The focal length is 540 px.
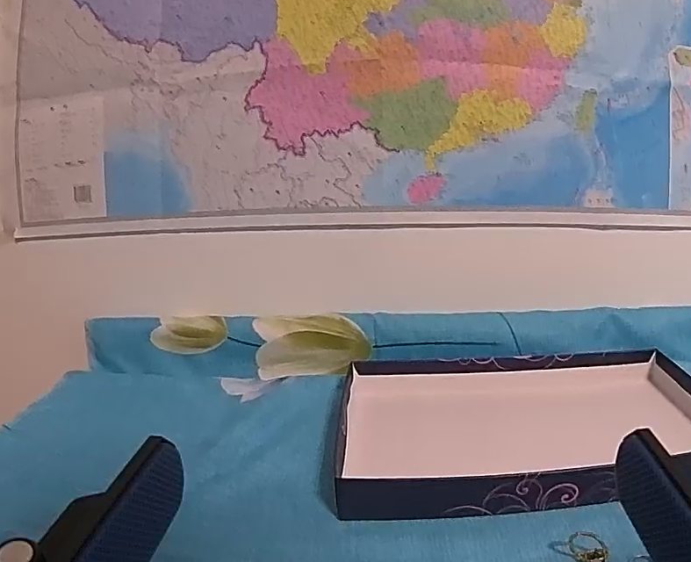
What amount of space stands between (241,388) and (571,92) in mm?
446

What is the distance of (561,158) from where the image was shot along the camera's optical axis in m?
0.52

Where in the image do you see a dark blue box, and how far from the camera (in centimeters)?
[480, 495], 29.8 centimeters

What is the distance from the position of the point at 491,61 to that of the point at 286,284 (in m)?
0.32

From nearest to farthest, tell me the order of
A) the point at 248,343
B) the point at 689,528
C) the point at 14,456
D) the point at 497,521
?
the point at 689,528 < the point at 497,521 < the point at 14,456 < the point at 248,343

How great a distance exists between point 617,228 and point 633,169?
69mm

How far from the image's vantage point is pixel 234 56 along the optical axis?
0.53 meters

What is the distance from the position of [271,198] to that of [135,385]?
0.23 metres

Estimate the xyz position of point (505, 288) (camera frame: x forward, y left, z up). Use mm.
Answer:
(558, -169, -8)

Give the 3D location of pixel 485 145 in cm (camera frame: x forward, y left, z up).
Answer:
(52.6, -14.1, 13.9)

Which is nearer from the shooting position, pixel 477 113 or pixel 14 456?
pixel 14 456

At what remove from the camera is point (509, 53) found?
0.50 metres

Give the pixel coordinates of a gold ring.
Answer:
(585, 545)

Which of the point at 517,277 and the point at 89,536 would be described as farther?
the point at 517,277

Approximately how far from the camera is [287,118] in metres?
0.54

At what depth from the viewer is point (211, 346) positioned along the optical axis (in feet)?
1.87

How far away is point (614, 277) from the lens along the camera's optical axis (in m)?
0.55

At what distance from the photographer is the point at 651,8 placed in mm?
471

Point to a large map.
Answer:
(383, 0)

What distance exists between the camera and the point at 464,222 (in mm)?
547
